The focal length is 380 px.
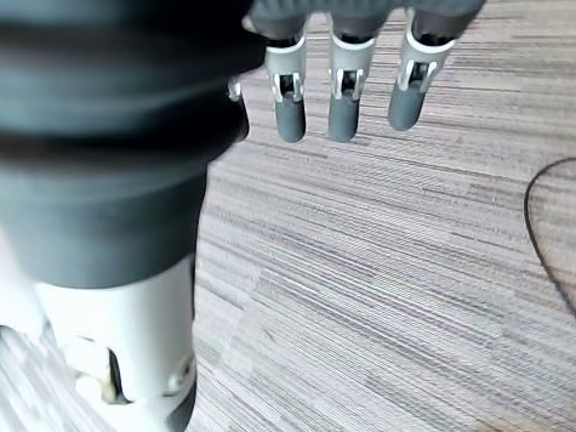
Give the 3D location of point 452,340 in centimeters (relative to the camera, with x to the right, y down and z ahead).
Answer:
(25.0, 18.9, 59.9)

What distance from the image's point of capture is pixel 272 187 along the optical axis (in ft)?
2.878

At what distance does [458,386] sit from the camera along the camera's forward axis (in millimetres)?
577

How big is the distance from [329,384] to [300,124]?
0.583 meters

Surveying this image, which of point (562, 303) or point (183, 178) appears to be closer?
point (183, 178)

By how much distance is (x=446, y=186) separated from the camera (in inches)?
26.85

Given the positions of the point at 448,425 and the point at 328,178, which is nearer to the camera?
the point at 448,425

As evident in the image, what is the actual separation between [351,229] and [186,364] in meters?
0.682

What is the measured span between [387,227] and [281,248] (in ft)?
0.728

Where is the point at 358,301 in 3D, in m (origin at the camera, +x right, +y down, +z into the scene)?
(0.124, 0.152, 0.687)

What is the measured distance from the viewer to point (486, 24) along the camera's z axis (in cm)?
75.3

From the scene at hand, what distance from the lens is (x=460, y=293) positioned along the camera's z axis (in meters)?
0.615

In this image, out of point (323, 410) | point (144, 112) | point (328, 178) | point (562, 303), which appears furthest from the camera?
point (328, 178)

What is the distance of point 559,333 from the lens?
54.2 centimetres

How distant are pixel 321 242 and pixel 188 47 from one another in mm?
723

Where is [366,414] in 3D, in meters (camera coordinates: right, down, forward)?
(0.125, 0.316, 0.622)

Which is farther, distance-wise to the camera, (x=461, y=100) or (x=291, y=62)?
(x=461, y=100)

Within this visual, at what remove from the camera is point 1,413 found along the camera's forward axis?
1050 mm

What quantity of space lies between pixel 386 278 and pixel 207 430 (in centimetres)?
45.7

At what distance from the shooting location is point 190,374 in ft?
0.251

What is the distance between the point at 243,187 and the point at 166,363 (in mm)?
863

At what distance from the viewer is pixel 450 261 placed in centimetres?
63.7

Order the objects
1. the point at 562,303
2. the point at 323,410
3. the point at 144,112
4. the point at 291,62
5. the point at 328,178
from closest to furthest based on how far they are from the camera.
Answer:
the point at 144,112
the point at 291,62
the point at 562,303
the point at 323,410
the point at 328,178
